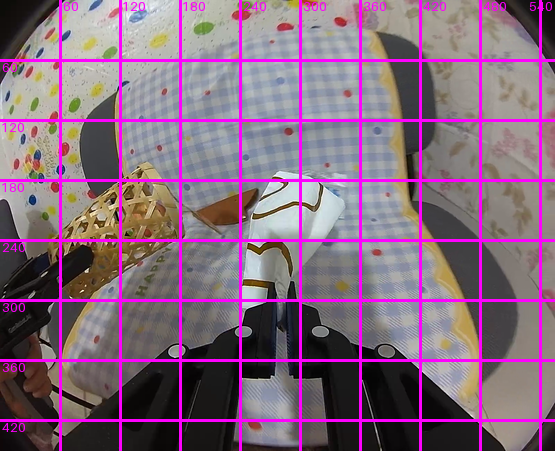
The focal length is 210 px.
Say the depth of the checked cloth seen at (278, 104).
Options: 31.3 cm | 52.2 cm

31.3 cm

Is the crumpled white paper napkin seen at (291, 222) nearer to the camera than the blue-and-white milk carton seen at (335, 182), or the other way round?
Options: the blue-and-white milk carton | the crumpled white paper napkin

the crumpled white paper napkin

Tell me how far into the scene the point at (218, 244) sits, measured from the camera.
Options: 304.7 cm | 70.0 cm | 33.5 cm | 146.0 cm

33.5 cm

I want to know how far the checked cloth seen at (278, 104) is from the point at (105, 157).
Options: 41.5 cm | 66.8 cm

41.5 cm

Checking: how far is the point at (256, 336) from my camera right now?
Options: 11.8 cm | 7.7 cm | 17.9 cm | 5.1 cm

7.7 cm

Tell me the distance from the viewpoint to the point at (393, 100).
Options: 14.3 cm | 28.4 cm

28.4 cm

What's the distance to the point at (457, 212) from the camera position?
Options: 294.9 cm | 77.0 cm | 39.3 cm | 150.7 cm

39.3 cm

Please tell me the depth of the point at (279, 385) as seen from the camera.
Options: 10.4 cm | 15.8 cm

15.8 cm

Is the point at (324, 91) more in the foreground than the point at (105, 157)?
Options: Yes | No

Yes

